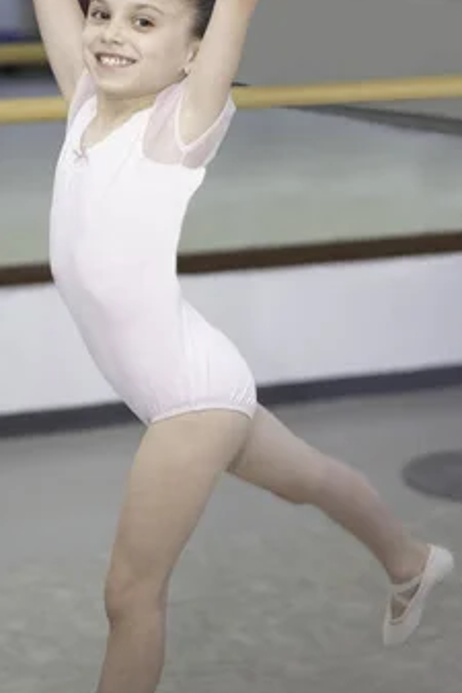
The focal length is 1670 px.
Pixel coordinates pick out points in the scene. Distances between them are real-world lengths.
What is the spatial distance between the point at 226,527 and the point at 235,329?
0.78 m

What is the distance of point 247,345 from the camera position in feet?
12.0

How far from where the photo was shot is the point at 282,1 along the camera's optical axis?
27.8ft

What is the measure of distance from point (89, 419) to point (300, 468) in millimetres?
1633

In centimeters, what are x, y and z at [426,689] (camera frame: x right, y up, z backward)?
(26, -46, -228)

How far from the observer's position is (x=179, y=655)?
2.39m

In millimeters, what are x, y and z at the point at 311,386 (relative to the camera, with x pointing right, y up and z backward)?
(178, -88, -3733)

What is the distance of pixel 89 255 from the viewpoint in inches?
66.9

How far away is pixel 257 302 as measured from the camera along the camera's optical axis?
364 centimetres

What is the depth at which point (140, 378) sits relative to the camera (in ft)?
5.67

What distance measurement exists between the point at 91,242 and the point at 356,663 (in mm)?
918

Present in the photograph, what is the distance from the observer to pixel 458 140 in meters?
3.66

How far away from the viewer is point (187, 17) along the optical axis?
1697 mm

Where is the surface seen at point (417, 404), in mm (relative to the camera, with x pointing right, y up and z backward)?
(414, -129, -3740)

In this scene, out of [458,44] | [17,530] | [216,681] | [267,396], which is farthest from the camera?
[458,44]

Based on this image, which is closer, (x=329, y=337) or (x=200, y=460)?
(x=200, y=460)

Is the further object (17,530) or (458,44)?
(458,44)

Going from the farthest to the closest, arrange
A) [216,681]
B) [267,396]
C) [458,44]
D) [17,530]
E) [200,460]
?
1. [458,44]
2. [267,396]
3. [17,530]
4. [216,681]
5. [200,460]

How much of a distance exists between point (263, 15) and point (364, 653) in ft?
20.7

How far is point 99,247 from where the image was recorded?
1695mm

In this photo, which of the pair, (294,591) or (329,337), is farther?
(329,337)

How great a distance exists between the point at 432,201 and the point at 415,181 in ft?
0.39

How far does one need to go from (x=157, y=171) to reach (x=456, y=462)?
69.1 inches
